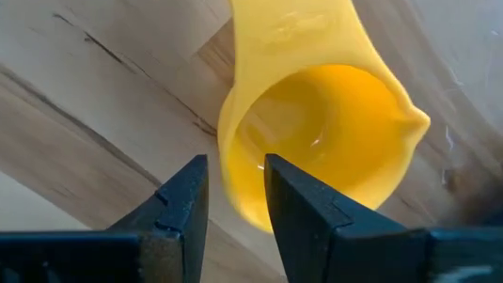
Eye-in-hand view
Ignoring sideways offset, the yellow measuring cup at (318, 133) is ahead of the fingertips along the approach axis by 0.039 meters.
